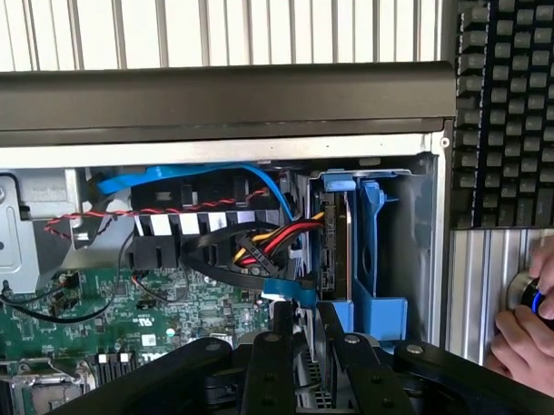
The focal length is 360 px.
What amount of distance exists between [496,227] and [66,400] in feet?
1.509

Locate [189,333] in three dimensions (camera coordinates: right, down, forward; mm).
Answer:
(-87, 126, 353)

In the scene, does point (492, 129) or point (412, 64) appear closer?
point (412, 64)

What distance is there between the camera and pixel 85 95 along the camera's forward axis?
0.175m

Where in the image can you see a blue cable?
(187, 172)

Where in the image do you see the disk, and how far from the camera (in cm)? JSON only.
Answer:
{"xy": [330, 246], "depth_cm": 20.8}

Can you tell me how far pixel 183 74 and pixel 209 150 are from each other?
0.040 m

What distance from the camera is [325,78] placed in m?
0.180

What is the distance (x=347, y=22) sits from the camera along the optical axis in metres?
0.342

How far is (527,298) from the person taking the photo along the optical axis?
366 mm

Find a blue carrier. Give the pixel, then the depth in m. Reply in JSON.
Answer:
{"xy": [373, 256], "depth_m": 0.233}

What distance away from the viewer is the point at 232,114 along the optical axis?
0.178 meters

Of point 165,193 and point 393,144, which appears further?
point 165,193

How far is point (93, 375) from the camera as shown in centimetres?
35.2

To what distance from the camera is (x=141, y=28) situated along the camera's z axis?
0.335m

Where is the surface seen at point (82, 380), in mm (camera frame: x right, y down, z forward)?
(-195, 173, 351)

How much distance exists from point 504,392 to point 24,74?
9.11 inches

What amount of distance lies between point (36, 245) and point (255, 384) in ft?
0.794

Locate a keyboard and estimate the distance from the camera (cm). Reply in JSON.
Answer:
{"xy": [515, 111], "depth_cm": 32.5}

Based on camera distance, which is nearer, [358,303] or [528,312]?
[358,303]

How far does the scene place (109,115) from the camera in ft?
0.577
